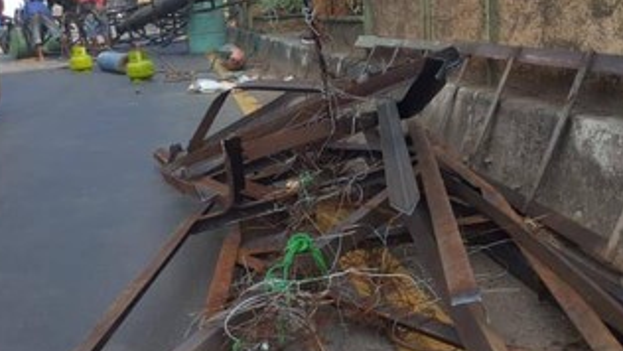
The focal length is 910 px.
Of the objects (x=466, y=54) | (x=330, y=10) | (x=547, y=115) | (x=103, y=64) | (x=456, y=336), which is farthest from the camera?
(x=103, y=64)

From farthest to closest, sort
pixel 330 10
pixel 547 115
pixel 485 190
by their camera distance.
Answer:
pixel 330 10
pixel 547 115
pixel 485 190

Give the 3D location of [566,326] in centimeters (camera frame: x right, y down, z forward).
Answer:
(85, 51, 319)

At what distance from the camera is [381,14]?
320 inches

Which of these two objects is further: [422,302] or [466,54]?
[466,54]

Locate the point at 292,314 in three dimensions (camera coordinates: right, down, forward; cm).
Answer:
(-6, 45, 300)

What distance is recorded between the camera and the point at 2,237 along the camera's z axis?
14.6 ft

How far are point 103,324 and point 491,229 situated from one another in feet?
5.10

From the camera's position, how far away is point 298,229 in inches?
141

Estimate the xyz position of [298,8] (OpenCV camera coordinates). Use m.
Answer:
(-0.19, -2.40, 13.00)

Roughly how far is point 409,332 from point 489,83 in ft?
9.27

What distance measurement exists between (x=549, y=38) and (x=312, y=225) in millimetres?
2066

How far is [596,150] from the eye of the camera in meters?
4.00

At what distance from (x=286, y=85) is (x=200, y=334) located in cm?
208

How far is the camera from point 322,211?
12.4ft

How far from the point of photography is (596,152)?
400 centimetres

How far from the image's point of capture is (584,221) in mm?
3978

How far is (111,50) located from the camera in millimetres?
15404

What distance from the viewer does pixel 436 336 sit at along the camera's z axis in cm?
299

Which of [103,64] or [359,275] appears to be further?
[103,64]

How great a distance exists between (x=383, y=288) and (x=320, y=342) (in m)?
0.47

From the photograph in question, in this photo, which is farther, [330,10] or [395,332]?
[330,10]

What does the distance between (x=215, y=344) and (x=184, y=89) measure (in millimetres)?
8343
